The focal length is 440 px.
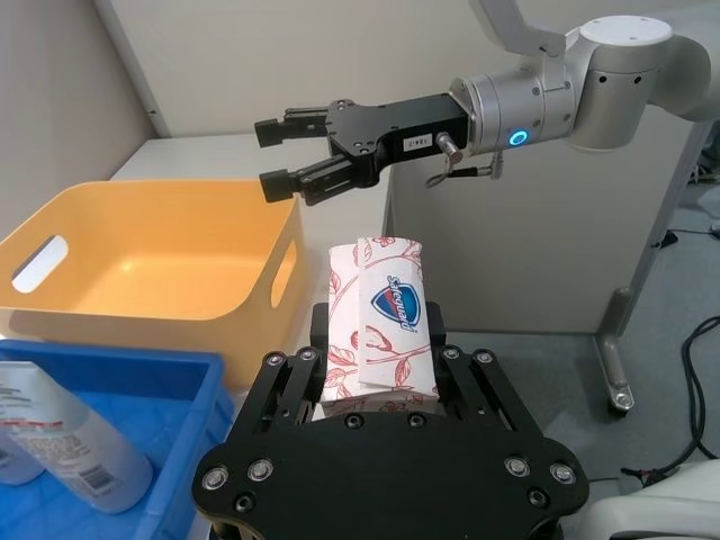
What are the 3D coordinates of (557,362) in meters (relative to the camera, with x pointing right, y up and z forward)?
(0.526, -0.244, 1.169)

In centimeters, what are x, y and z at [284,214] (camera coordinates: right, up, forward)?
(-8.0, 6.0, 47.3)

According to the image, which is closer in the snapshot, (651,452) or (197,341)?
(197,341)

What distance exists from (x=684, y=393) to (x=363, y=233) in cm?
99.8

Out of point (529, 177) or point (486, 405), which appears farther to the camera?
point (529, 177)

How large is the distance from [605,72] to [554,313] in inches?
35.69

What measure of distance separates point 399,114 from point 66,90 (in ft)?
1.91

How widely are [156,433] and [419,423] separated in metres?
0.35

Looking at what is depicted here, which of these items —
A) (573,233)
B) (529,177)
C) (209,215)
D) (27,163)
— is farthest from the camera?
(573,233)

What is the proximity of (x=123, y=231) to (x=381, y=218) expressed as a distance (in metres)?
0.32

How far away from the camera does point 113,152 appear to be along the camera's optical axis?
0.74 metres

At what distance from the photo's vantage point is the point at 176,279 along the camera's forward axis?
518 millimetres

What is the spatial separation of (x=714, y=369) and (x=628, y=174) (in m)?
0.65

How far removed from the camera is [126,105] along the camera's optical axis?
76.8 centimetres

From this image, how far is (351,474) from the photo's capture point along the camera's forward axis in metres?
0.10

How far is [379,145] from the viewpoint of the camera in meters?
0.29

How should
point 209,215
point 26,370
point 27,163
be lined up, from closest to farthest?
point 26,370, point 209,215, point 27,163

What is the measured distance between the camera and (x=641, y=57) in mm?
278

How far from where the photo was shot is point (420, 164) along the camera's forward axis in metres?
0.85

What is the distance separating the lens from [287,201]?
0.46 metres

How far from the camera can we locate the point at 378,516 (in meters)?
0.09

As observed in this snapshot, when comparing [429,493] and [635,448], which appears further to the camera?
[635,448]

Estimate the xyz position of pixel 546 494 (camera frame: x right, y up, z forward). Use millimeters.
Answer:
(41, -49, 97)
